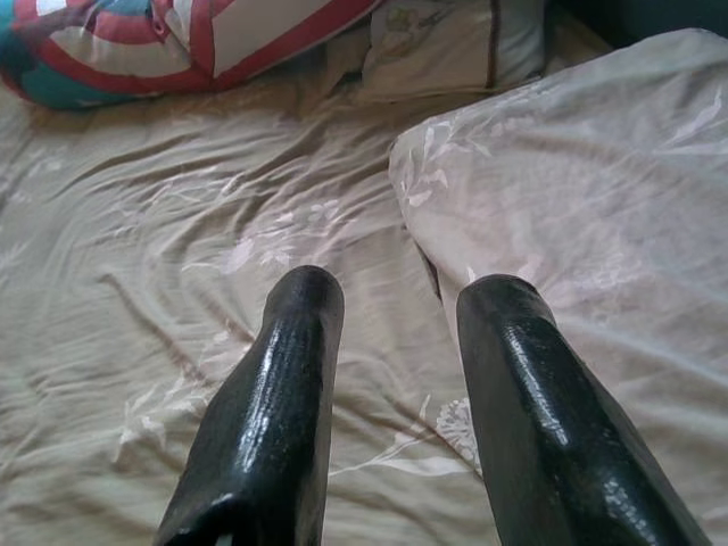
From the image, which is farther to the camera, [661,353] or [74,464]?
[74,464]

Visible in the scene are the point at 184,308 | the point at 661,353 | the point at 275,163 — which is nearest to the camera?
the point at 661,353

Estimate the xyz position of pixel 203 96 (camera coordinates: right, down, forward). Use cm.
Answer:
(-31.2, -33.4, 85.0)

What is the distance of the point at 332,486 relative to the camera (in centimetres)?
40.6

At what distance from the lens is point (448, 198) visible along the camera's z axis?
1.479 ft

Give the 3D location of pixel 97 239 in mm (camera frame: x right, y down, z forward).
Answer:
(-412, -52, 684)

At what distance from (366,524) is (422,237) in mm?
266

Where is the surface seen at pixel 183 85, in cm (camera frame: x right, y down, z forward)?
(-34.3, -34.8, 83.6)

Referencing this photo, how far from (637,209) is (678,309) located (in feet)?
0.320

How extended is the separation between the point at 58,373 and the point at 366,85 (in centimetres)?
60.2

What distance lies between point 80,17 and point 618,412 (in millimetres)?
1032

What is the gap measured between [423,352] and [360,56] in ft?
1.703

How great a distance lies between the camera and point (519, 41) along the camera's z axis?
0.695 m

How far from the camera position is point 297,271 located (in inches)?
3.86

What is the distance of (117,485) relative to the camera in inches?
17.42

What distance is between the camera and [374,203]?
2.017 ft

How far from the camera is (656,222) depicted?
361 millimetres

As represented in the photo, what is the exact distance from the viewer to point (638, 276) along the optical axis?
0.338m

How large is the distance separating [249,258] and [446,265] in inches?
11.70

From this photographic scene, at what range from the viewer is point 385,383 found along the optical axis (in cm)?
44.7

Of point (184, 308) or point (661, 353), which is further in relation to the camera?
point (184, 308)

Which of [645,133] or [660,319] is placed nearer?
[660,319]

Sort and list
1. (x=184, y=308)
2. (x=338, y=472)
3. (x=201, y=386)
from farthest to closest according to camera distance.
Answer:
1. (x=184, y=308)
2. (x=201, y=386)
3. (x=338, y=472)
